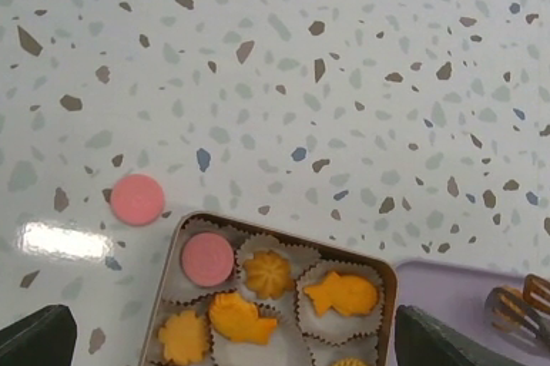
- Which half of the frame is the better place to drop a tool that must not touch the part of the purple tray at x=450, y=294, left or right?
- left
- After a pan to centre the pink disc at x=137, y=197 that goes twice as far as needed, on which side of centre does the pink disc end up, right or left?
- right
